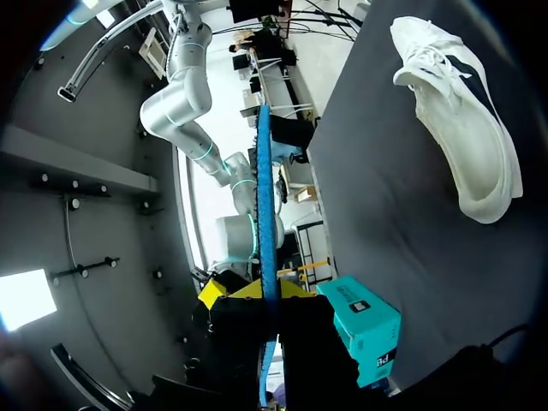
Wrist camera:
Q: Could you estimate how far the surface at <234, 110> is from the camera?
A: Around 3388 millimeters.
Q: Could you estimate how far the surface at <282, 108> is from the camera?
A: Around 2885 millimeters.
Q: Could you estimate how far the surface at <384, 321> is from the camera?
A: Around 331 millimeters.
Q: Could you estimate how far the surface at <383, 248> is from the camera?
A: Around 423 millimeters.
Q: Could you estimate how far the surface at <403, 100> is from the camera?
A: Around 219 millimeters.
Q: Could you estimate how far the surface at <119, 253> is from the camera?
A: Around 1898 millimeters.
